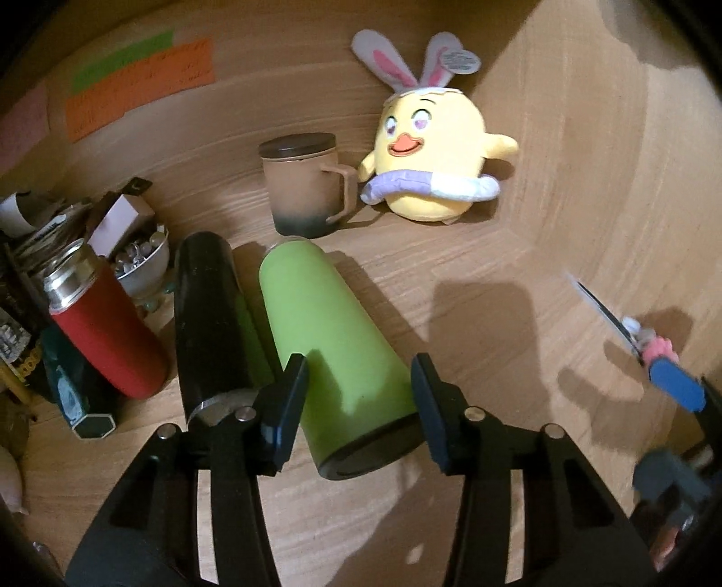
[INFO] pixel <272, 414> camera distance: 7.6 cm
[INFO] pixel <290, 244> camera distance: 20.5 cm
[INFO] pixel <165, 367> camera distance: 18.2 cm
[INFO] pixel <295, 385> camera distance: 9.2 cm
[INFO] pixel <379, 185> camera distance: 29.3 cm
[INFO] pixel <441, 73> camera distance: 26.3 cm
